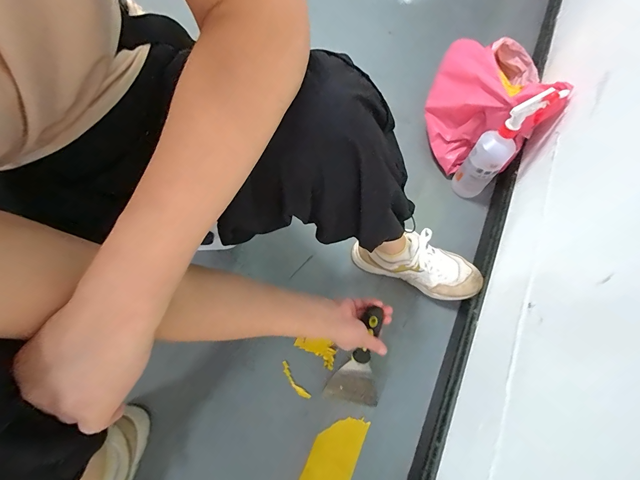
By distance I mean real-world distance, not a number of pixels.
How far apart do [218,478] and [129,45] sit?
0.62m

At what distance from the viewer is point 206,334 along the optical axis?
0.32 m

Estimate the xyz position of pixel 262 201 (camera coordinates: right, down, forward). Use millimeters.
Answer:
(-56, -37, 292)

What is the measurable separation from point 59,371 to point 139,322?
0.190 ft

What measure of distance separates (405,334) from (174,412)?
456mm

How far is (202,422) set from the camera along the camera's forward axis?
20.71 inches

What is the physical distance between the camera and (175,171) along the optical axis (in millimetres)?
189

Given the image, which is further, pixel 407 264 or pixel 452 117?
pixel 452 117

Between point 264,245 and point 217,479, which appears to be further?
point 264,245

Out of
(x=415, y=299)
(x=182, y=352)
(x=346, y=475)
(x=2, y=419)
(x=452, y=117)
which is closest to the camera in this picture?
(x=2, y=419)

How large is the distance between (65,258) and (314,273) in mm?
475

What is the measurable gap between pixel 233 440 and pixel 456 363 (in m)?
0.41

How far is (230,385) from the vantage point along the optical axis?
1.820 ft

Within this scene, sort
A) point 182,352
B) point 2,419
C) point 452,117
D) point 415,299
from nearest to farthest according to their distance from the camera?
point 2,419
point 182,352
point 415,299
point 452,117

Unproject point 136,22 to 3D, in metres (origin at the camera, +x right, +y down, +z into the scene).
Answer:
(-0.200, -0.238, 0.331)

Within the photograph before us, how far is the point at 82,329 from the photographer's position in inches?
7.30

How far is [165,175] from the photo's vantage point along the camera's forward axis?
0.19 m

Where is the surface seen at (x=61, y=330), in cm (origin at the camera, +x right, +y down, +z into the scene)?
(-15.9, 5.5, 18.6)

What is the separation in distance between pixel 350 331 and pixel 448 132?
56.8 centimetres

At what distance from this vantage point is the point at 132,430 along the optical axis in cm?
48.1

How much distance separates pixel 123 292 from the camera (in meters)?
0.18

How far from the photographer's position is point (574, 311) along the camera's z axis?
3.826 feet

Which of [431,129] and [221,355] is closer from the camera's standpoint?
[221,355]
